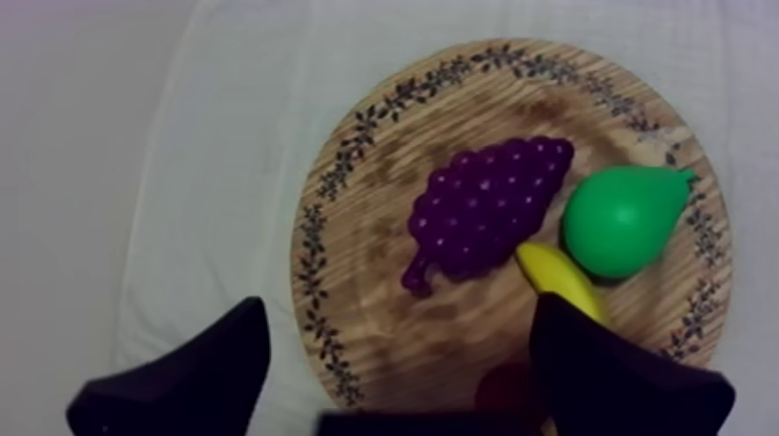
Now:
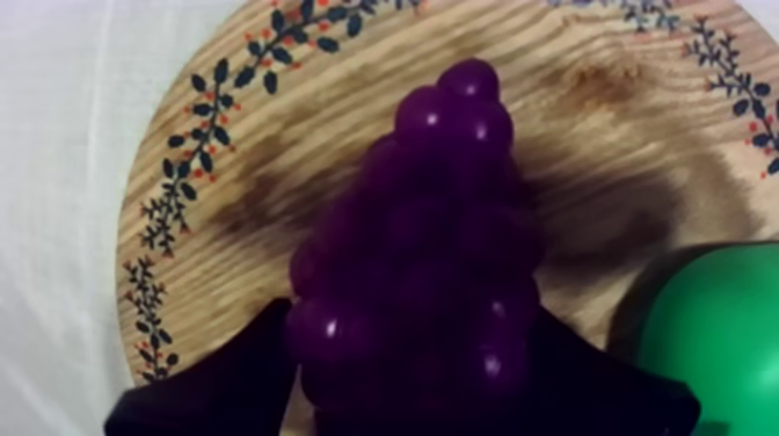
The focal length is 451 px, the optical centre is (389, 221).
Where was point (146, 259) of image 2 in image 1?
[318, 203]
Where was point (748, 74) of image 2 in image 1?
[619, 95]
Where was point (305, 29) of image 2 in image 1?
[411, 93]
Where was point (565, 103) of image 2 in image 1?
[526, 121]
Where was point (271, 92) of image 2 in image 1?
[395, 120]
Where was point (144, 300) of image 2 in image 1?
[312, 227]
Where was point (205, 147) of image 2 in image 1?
[360, 146]
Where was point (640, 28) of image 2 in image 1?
[559, 82]
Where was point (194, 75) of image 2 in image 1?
[357, 112]
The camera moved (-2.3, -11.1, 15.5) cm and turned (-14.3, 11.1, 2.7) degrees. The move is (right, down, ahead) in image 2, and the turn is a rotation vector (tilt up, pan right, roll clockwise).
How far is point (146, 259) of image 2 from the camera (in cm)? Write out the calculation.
In image 1: (318, 203)
Lens distortion: too large to triangulate
Depth by eye ≈ 16.9 cm
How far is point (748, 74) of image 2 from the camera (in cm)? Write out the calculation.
In image 1: (619, 95)
Lens distortion: too large to triangulate
Depth by eye ≈ 11.2 cm
